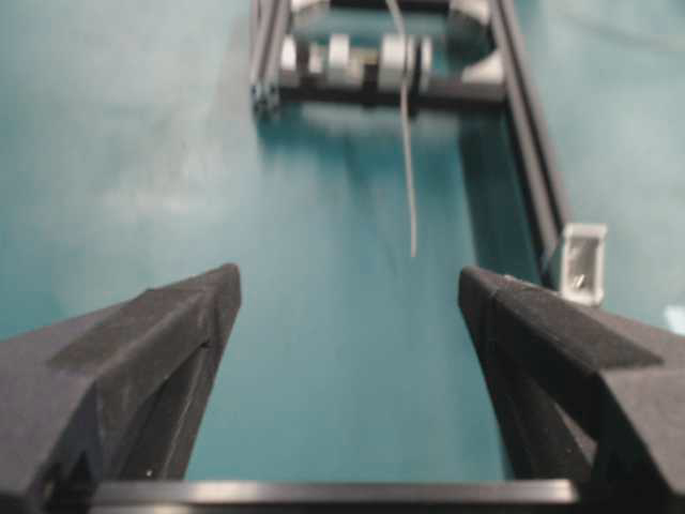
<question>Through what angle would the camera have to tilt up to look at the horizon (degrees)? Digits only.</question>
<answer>48</answer>
